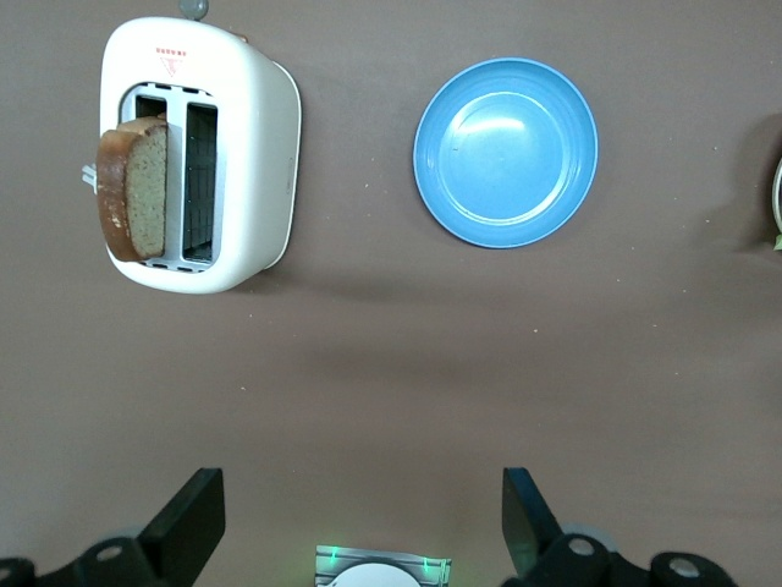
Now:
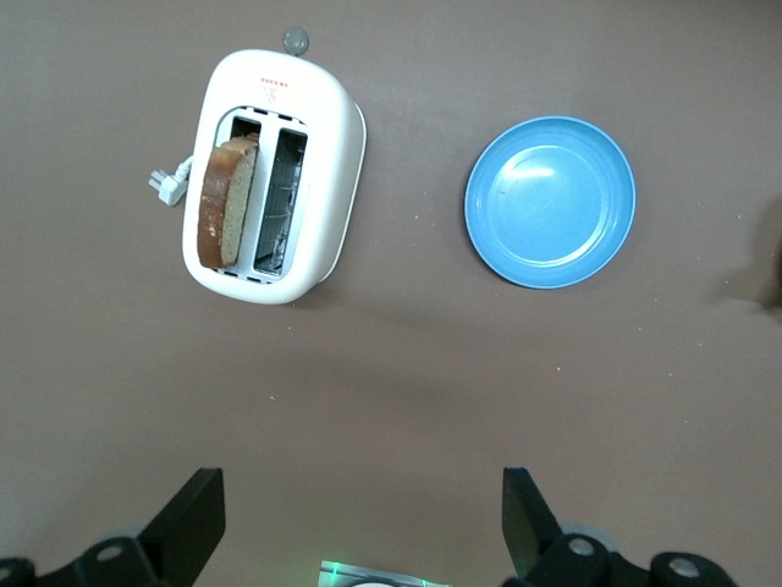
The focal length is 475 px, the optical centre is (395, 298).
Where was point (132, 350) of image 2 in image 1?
[95, 354]
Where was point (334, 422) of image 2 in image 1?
[309, 407]
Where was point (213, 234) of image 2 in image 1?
[118, 225]
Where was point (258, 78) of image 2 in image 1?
[153, 49]
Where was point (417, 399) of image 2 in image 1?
[391, 376]
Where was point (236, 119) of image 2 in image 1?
[139, 97]
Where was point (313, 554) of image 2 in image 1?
[310, 540]
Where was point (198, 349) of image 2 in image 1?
[161, 346]
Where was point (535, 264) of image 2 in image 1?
[499, 223]
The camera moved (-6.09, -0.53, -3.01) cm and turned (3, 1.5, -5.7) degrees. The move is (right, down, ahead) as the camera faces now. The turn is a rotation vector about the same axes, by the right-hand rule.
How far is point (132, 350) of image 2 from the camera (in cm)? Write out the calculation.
In image 1: (95, 354)
Lens distortion: small
Corrected for the turn = (95, 354) rotated by (-3, -1.5, 5.7) degrees = (70, 349)
Disparity in x = 70 − 132 = -62 px
Pixels from centre = 70 − 395 = -325 px
Depth = (focal length × move right − pixels from centre × move ahead) ÷ disparity = (475 × (-6.09) − (-325) × (-3.01)) ÷ (-62) = (-2892.75 − 978.25) ÷ (-62) = -3871 ÷ (-62) = 62.4 cm
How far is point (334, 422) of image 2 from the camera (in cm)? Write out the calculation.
In image 1: (309, 407)
Lens distortion: small
Corrected for the turn = (309, 407) rotated by (-3, -1.5, 5.7) degrees = (283, 424)
Disparity in x = 283 − 334 = -51 px
Pixels from centre = 283 − 395 = -112 px
Depth = (focal length × move right − pixels from centre × move ahead) ÷ disparity = (475 × (-6.09) − (-112) × (-3.01)) ÷ (-51) = (-2892.75 − 337.12) ÷ (-51) = -3229.87 ÷ (-51) = 63.3 cm
